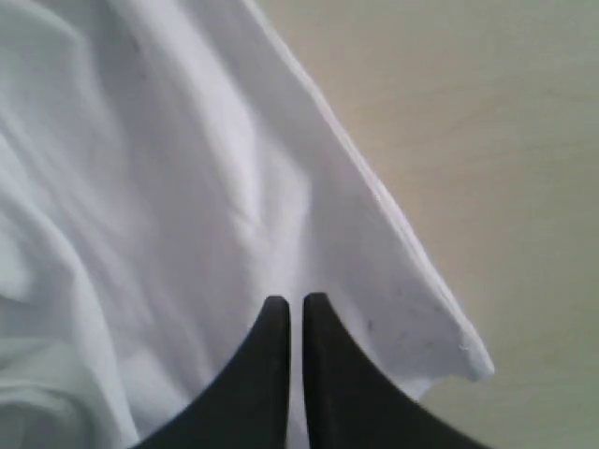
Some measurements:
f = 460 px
Compute the norm of the vector from the surface at (187, 185) to the surface at (343, 382). Use a full sentence. -> The surface at (343, 382) lies at a distance from the surface at (187, 185) of about 11.7 cm.
camera to the surface at (187, 185) distance pls
Use a full sentence. -> The range from the camera to the surface at (187, 185) is 17.6 cm.
Is the surface at (353, 367) nearer to the camera than the surface at (335, 240), or the other way round? Use a full sentence. -> Looking at the surface at (335, 240) and the surface at (353, 367), what sits nearer the lens is the surface at (353, 367).
checking depth order, the surface at (496, 30) or the surface at (343, 382) nearer the camera? Use a full sentence. -> Between the surface at (343, 382) and the surface at (496, 30), the nearer to the camera turns out to be the surface at (343, 382).
Estimate how far from the lens the surface at (153, 47) is. Use a full sentence. -> The image puts the surface at (153, 47) at a depth of 16.6 cm.
How far from the camera would you say the surface at (395, 329) is? Use a full sentence. -> The z-distance from the camera to the surface at (395, 329) is 19.9 cm.
